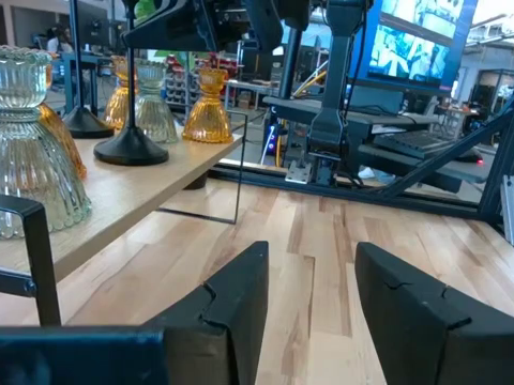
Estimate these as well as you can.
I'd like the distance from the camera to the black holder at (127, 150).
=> 0.414 m.
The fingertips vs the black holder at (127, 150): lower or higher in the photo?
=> Lower.
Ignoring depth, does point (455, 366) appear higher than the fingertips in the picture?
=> No.
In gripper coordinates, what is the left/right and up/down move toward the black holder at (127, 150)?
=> 0.197 m to the left and 0.035 m down.
